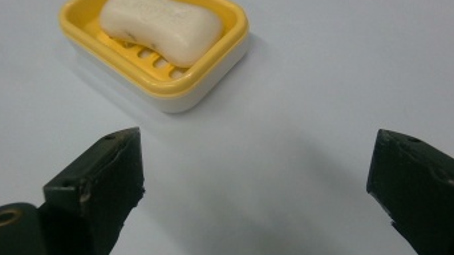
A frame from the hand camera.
Is the soap bar located at x=165, y=24 more than 50mm in width?
no

distance from camera to the soap bar located at x=165, y=24?
199mm

